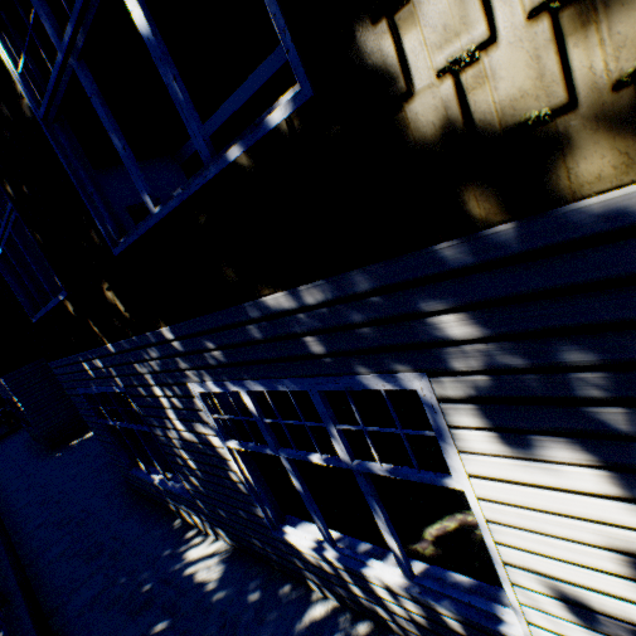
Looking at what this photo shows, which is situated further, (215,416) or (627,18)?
(215,416)

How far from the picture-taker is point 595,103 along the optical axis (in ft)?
4.03

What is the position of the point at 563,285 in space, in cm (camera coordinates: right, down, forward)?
(92, -12, 150)

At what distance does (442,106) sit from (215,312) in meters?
2.27

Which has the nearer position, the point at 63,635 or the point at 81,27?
the point at 81,27

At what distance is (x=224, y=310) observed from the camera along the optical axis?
3.13 metres

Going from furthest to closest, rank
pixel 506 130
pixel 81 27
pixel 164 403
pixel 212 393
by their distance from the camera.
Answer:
pixel 164 403, pixel 212 393, pixel 81 27, pixel 506 130

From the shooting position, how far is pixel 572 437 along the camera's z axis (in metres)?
1.75

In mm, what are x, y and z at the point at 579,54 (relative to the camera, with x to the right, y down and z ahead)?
(778, -779, 1205)

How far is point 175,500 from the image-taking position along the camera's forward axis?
6.98m

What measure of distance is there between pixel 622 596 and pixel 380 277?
199 cm

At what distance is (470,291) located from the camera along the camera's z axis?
1.76 meters

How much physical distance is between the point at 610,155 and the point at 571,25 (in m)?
0.39

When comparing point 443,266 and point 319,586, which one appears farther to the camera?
point 319,586

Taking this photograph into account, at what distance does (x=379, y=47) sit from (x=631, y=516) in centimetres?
224

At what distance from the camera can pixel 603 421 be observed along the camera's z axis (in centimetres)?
163

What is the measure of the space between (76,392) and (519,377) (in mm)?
8637

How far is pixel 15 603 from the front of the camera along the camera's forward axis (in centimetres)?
521

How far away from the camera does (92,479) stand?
11348mm

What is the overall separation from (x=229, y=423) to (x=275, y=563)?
237 cm

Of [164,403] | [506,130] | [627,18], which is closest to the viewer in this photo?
[627,18]

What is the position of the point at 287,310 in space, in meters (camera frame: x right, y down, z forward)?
(-0.20, -0.04, 2.63)

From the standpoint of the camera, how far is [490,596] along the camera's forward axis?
2.93 m
